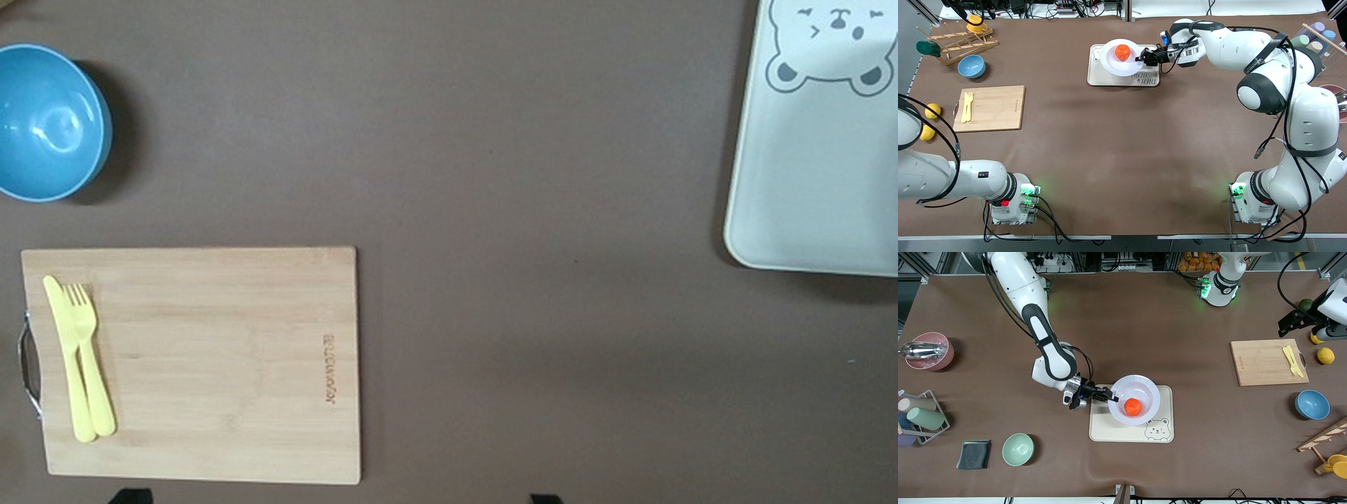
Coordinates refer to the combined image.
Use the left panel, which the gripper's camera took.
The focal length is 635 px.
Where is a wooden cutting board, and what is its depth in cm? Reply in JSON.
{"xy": [214, 365], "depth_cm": 62.2}
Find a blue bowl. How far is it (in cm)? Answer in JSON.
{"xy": [35, 121], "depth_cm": 58.5}
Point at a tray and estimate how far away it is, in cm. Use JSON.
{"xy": [817, 170], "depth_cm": 55.4}
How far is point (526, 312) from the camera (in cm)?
59.9
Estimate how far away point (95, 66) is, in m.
0.589
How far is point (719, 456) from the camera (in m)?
0.608
